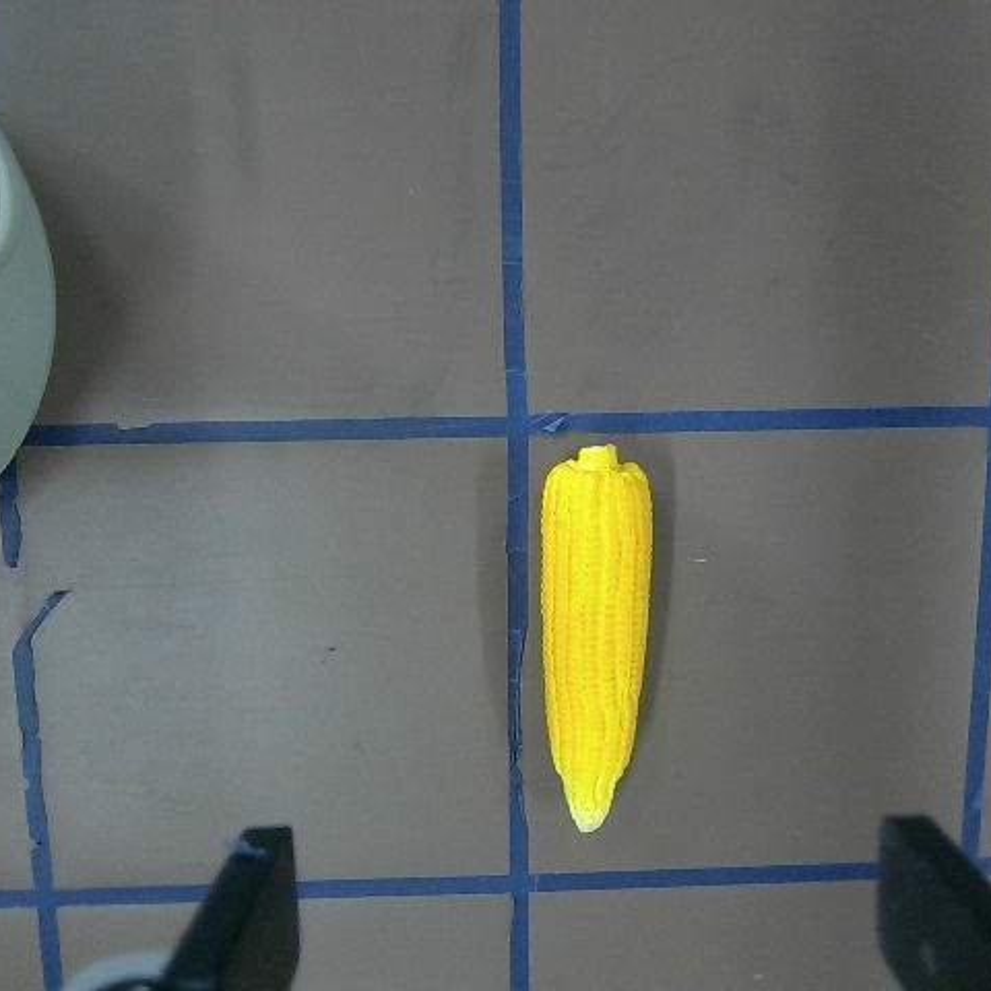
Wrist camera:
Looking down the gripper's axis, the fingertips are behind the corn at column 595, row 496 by 27.1cm.
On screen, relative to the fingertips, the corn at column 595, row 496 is higher.
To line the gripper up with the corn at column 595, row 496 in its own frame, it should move 2.4cm to the right and 3.1cm up.
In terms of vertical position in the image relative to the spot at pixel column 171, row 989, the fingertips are further up.
